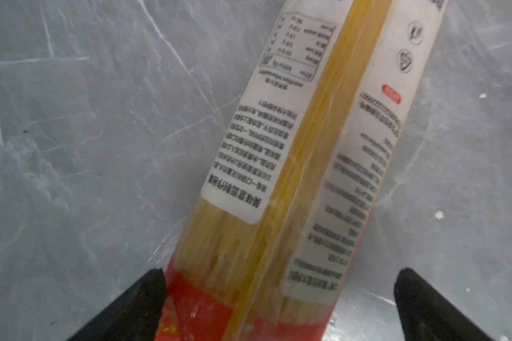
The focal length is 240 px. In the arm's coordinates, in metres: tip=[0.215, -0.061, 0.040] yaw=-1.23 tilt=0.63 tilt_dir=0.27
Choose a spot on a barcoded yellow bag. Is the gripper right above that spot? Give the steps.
Barcoded yellow bag: pixel (259, 265)
Where the gripper would land: (280, 283)
Error right in the image ~ -0.008 m
Error up in the image ~ 0.007 m
Image right, in the arm's axes = (cos(yaw), sin(yaw)) = (cos(-1.23), sin(-1.23)) = (0.334, -0.942)
Image up, in the arm's axes = (-sin(yaw), cos(yaw)) = (0.942, 0.334)
Move = error right * image right + error up * image up = -0.008 * (0.334, -0.942) + 0.007 * (0.942, 0.334) = (0.004, 0.010) m
Goal = tip + move = (0.215, -0.061) + (0.004, 0.010) = (0.219, -0.051) m
Distance to move = sqrt(0.004**2 + 0.010**2) = 0.011 m
Lined up (within 0.02 m)? 0.011 < 0.02, so yes
